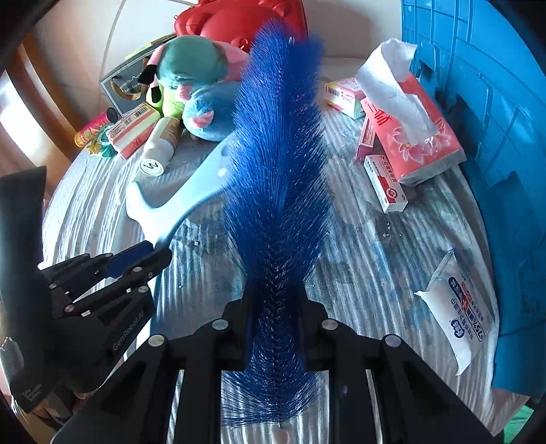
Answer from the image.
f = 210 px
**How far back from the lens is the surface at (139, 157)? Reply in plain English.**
33.9 centimetres, roughly.

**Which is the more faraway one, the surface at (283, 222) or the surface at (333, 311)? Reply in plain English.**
The surface at (333, 311).

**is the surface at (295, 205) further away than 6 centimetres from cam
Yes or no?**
Yes.

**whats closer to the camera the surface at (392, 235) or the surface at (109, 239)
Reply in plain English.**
The surface at (392, 235), it seems.

